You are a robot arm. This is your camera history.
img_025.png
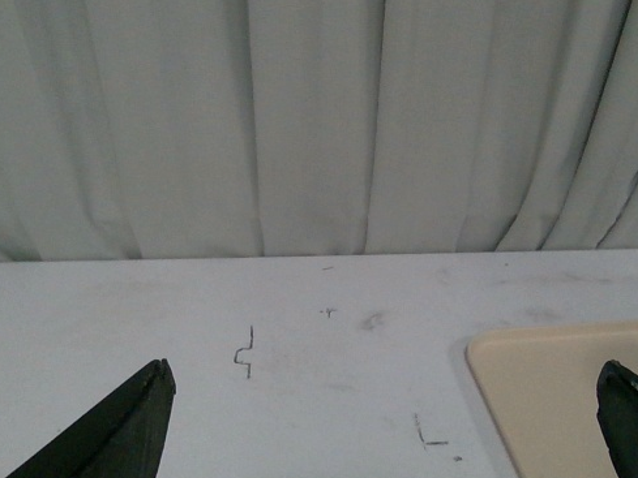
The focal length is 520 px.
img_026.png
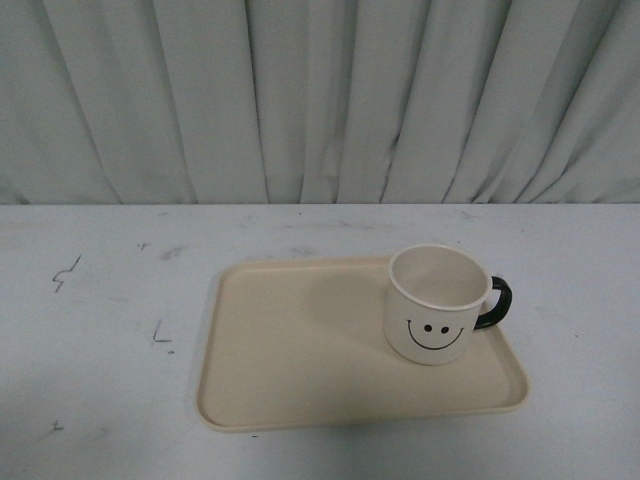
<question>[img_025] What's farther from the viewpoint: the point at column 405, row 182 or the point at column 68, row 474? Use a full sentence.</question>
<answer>From the camera's viewpoint, the farther of the point at column 405, row 182 and the point at column 68, row 474 is the point at column 405, row 182.</answer>
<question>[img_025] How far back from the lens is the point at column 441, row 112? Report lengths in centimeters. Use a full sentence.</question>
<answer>Measured from the camera, the point at column 441, row 112 is 51.1 cm away.</answer>
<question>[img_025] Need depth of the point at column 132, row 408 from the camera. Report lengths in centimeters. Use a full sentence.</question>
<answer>Looking through the camera, the point at column 132, row 408 is about 8.2 cm away.</answer>
